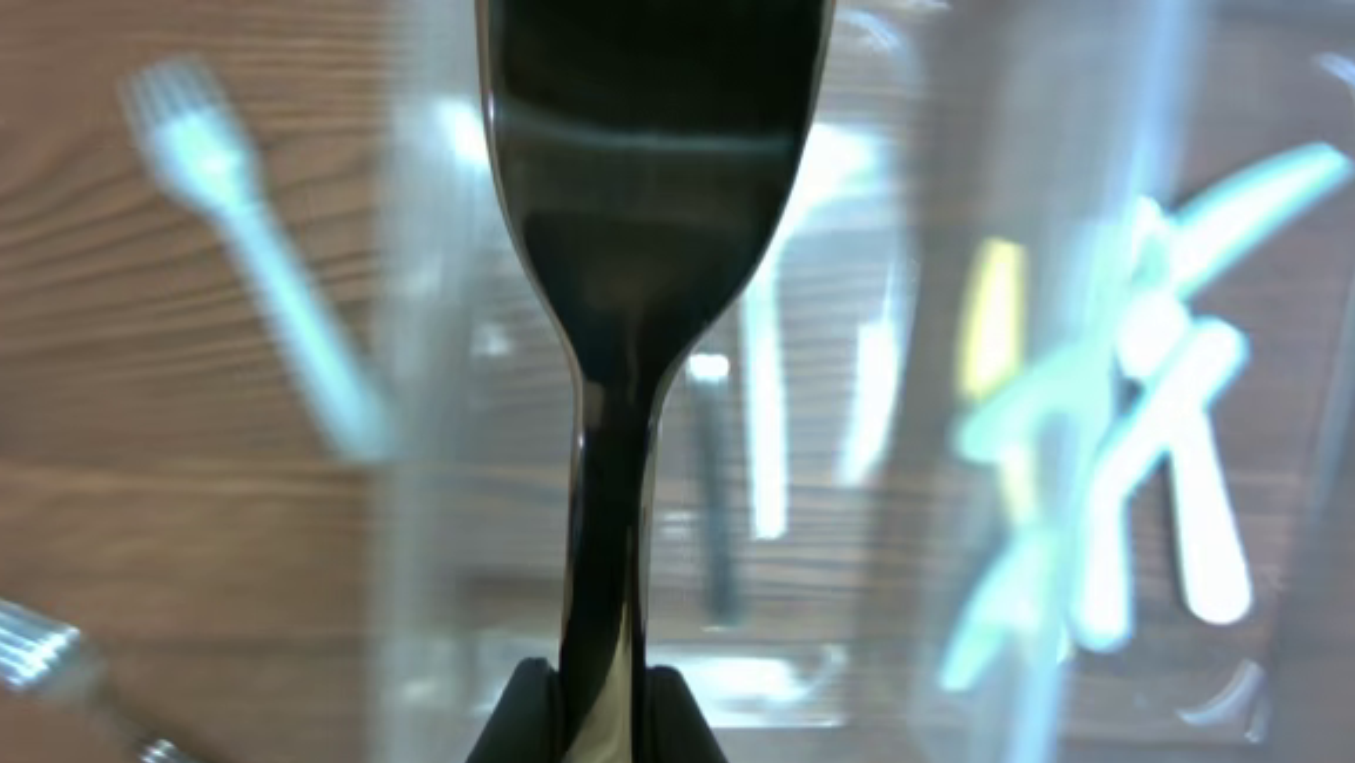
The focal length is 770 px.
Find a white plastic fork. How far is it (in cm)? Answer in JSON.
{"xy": [240, 224], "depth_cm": 27.6}
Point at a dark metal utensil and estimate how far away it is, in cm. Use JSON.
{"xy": [630, 142], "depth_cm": 9.8}
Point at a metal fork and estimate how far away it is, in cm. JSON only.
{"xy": [45, 658], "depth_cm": 30.1}
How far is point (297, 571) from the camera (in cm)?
30.1
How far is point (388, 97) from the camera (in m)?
0.28
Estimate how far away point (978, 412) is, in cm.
30.0
